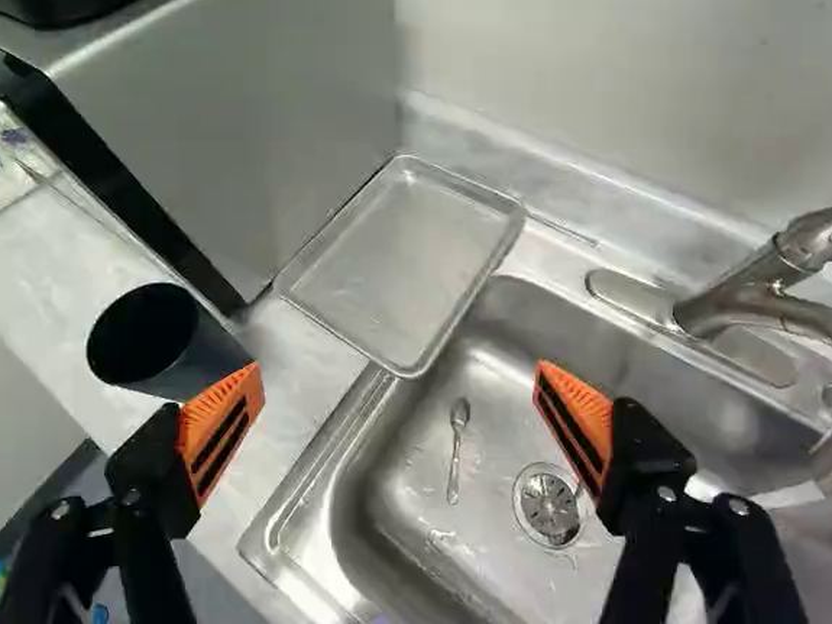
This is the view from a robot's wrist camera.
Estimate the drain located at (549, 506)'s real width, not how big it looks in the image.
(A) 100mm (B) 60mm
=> (A)
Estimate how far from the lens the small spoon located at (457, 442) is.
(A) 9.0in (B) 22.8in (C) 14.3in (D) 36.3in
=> (B)
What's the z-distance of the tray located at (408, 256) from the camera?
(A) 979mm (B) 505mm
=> (B)
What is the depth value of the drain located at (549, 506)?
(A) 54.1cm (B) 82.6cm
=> (A)
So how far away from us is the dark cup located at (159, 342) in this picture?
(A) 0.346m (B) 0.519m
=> (A)
